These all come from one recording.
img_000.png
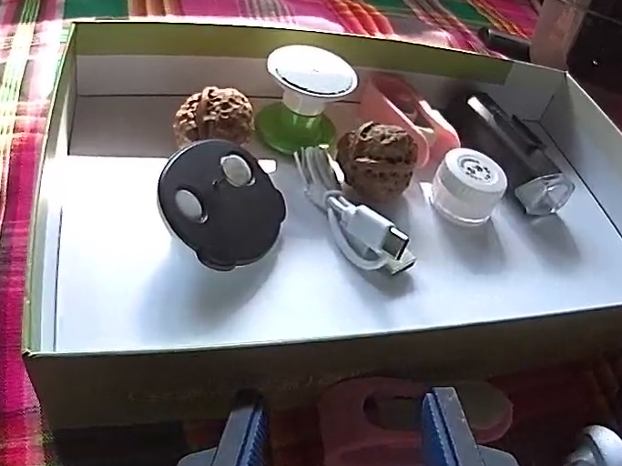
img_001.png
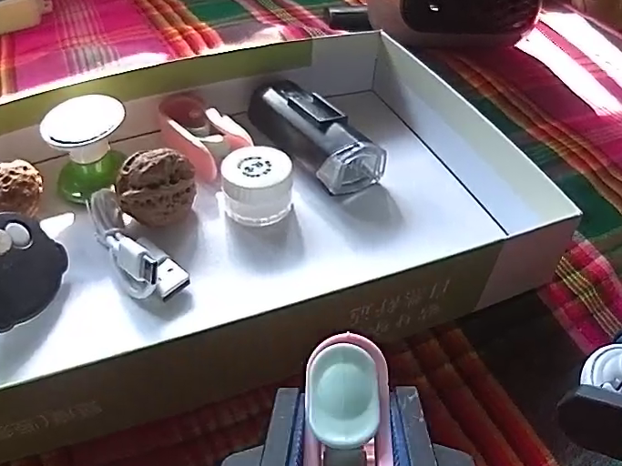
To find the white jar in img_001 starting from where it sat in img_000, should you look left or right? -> left
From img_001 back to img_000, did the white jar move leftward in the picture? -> no
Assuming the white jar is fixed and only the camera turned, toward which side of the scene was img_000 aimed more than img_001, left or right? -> left
